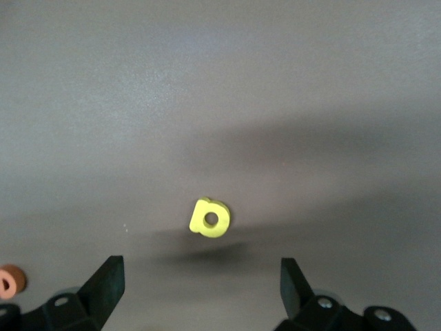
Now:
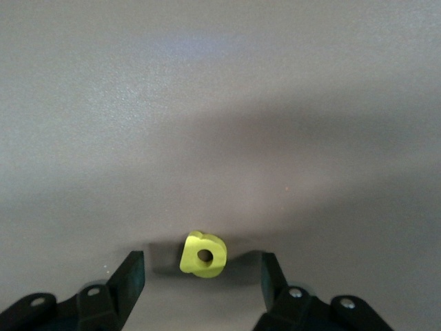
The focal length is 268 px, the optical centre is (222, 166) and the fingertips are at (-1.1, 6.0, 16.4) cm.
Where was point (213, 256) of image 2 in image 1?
[218, 218]
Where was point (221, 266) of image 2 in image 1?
[225, 227]
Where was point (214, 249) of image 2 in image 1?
[220, 212]
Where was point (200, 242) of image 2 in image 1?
[207, 205]
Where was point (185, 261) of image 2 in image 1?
[194, 222]
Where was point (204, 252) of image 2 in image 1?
[211, 214]
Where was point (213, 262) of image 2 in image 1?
[218, 223]
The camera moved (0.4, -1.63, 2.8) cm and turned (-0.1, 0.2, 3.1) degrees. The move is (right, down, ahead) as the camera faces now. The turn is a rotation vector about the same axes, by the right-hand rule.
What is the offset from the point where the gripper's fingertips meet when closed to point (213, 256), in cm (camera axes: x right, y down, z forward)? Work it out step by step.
In image 1: (218, 218)
Lens distortion: small
Corrected for the turn = (218, 218) rotated by (0.1, -0.2, -3.1) degrees = (220, 218)
Disparity in y = 218 − 256 = -38 px
Pixels from centre = 218 − 166 = 52 px
Depth = (focal length × move down − pixels from centre × move ahead) ÷ disparity = (268 × (-1.63) − 52 × 2.8) ÷ (-38) = (-436.84 − 145.6) ÷ (-38) = -582.44 ÷ (-38) = 15.3 cm
Right of the camera = (x − centre x) × depth ÷ focal length = (213 − 222) × 15.3 ÷ 268 = -0.5 cm
Down from the camera = (y − centre y) × depth ÷ focal length = (256 − 166) × 15.3 ÷ 268 = 5.1 cm
Offset = (right, down, depth) − fingertips = (-0.5, 5.1, 15.3) − (-1.1, 6.0, 16.4) = (0.6, -0.9, -1.1) cm
Is that point where the fingertips would close? yes
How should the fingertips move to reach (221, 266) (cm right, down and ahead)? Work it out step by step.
In image 1: (225, 227)
Lens distortion: small
Corrected for the turn = (225, 227) rotated by (0.1, -0.2, -3.1) degrees = (227, 226)
Disparity in y = 226 − 266 = -40 px
Pixels from centre = 226 − 166 = 60 px
Depth = (focal length × move down − pixels from centre × move ahead) ÷ disparity = (268 × (-1.63) − 60 × 2.8) ÷ (-40) = (-436.84 − 168) ÷ (-40) = -604.84 ÷ (-40) = 15.1 cm
Right of the camera = (x − centre x) × depth ÷ focal length = (221 − 222) × 15.1 ÷ 268 = -0.1 cm
Down from the camera = (y − centre y) × depth ÷ focal length = (266 − 166) × 15.1 ÷ 268 = 5.6 cm
Offset = (right, down, depth) − fingertips = (-0.1, 5.6, 15.1) − (-1.1, 6.0, 16.4) = (1.0, -0.4, -1.3) cm
Is that point where the fingertips would close? yes
